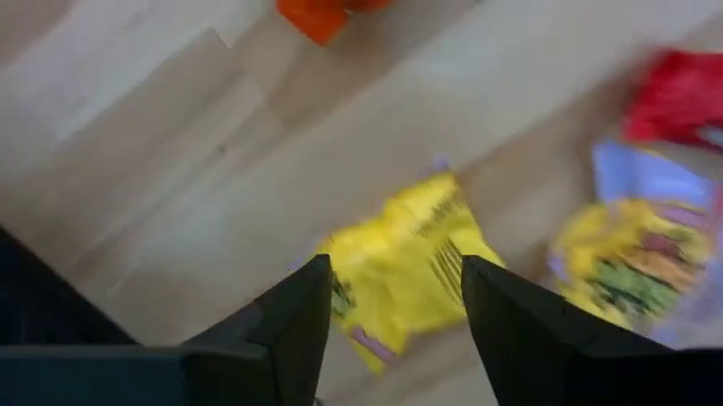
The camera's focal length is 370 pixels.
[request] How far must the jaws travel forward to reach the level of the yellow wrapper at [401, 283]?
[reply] 2.5 centimetres.
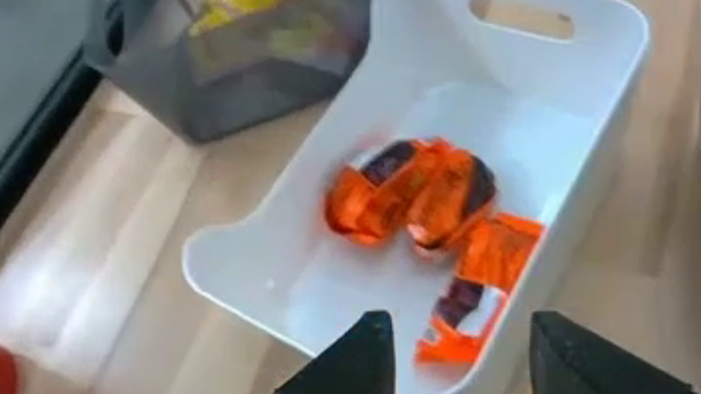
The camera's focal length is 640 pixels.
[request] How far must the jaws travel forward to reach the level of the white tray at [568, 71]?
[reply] 23.3 centimetres.
